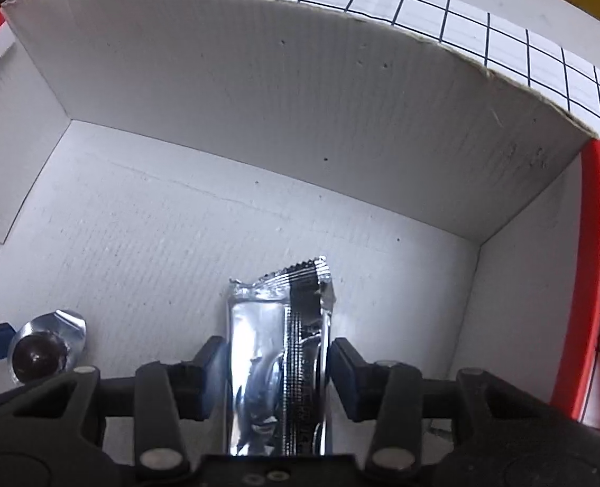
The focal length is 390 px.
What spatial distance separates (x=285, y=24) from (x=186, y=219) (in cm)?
11.9

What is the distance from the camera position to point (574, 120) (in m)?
0.108

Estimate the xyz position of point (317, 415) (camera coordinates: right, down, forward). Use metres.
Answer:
(0.007, 0.062, 0.133)

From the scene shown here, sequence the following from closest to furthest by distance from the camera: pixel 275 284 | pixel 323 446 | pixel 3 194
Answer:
pixel 323 446 → pixel 275 284 → pixel 3 194

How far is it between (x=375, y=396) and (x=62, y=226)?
20.3 cm

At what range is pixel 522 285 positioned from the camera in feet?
0.442

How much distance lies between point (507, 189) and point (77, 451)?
17.6cm

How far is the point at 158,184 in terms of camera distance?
0.216 m

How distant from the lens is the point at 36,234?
204mm

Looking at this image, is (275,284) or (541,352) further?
(275,284)

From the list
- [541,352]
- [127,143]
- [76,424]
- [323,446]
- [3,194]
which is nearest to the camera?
[76,424]

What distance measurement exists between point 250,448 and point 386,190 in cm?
13.7

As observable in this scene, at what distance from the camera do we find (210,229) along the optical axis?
207mm

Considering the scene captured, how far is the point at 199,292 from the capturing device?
0.195 meters

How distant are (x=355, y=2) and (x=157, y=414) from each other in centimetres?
32.1

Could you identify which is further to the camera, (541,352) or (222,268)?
(222,268)

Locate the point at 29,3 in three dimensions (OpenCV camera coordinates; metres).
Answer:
(-0.136, -0.126, 0.139)

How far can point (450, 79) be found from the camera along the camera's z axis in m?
0.123

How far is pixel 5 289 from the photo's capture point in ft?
0.628

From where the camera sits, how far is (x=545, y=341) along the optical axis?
0.102 metres

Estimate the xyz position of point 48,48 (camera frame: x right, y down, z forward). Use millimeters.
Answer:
(-139, -112, 169)

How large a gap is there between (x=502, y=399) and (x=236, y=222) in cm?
16.1
